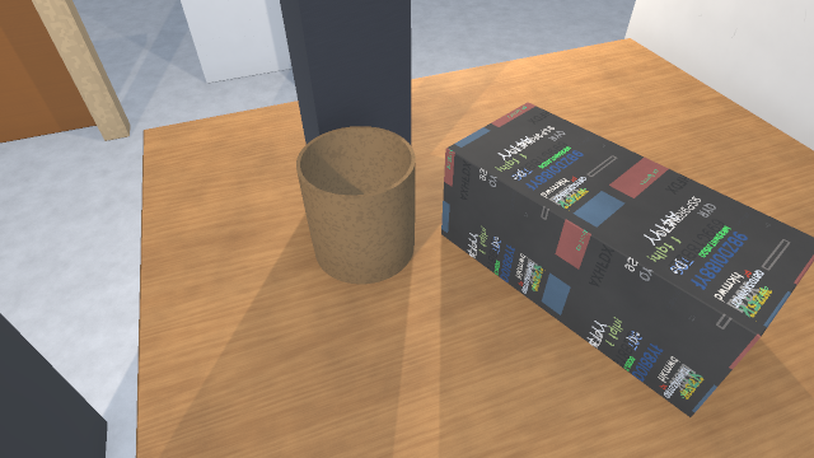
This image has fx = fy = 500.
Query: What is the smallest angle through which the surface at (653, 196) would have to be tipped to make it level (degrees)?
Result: 0°
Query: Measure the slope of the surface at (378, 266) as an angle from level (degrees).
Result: 89°
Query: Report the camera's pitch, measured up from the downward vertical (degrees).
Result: 46°
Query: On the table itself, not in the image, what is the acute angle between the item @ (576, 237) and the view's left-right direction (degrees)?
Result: 48°
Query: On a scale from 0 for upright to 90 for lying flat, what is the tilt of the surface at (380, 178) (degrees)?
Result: 0°
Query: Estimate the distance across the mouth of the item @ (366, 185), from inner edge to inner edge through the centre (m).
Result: 0.093 meters
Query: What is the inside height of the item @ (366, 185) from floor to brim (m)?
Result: 0.103 meters
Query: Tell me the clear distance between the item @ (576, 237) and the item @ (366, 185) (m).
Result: 0.027 meters
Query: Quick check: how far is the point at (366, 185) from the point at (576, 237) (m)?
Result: 0.217 meters
